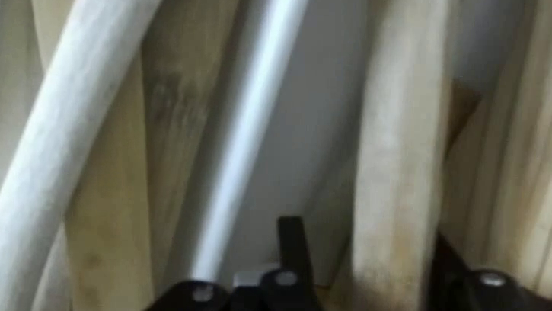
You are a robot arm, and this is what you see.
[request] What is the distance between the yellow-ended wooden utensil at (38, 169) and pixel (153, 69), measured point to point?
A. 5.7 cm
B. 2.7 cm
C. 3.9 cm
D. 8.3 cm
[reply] C
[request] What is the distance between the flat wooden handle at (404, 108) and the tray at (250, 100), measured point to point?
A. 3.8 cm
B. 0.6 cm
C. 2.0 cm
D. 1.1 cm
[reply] A
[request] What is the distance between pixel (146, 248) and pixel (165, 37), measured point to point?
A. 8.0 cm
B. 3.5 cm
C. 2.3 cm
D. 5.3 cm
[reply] D
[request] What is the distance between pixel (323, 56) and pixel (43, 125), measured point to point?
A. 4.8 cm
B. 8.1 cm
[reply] B
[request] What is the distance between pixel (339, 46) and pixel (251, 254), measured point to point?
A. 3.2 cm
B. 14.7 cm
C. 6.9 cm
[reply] C
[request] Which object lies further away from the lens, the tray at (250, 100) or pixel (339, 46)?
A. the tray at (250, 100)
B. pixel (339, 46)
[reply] B
